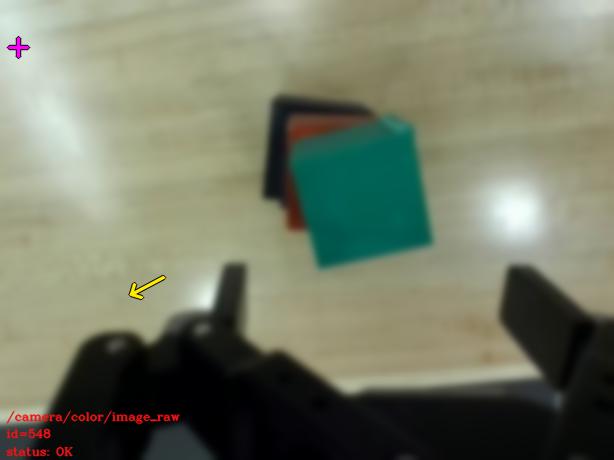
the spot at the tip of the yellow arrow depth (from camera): 43 cm.
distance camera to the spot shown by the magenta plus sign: 36 cm.
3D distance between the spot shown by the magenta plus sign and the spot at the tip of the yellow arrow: 22 cm.
